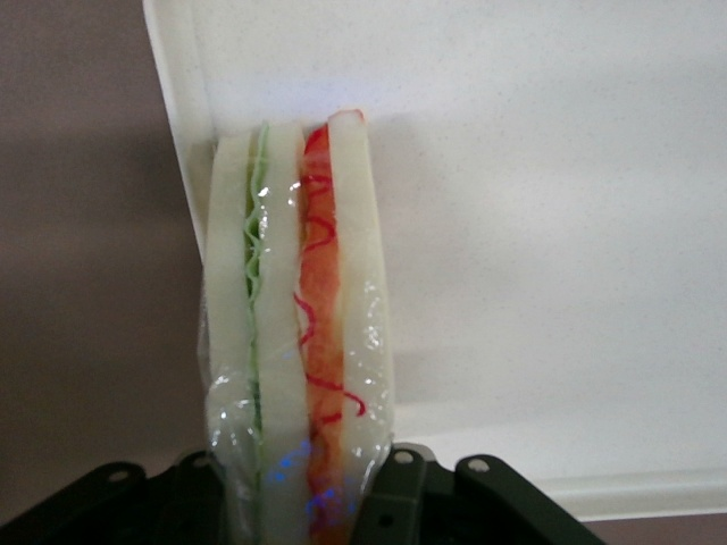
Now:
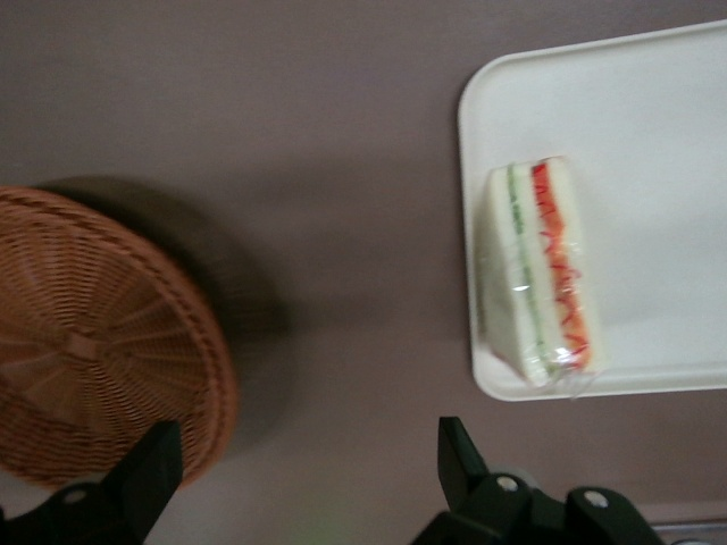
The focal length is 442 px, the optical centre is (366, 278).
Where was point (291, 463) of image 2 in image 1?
out of view
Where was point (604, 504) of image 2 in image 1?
on the gripper
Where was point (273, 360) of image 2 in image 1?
out of view
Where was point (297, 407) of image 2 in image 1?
out of view
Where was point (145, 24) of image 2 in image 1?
out of view
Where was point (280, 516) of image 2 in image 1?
out of view
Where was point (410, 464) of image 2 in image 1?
out of view
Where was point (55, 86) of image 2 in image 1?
out of view
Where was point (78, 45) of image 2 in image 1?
out of view
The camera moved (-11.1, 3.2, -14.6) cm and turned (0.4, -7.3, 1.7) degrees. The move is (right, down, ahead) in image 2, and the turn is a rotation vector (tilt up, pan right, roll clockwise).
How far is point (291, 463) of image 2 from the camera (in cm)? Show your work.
Same point in image 1: out of view, so can't triangulate
Depth by eye ≈ 43.9 cm
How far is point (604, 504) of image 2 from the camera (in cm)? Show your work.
Same point in image 1: it moves with the camera, so can't triangulate
Depth by eye ≈ 9.4 cm
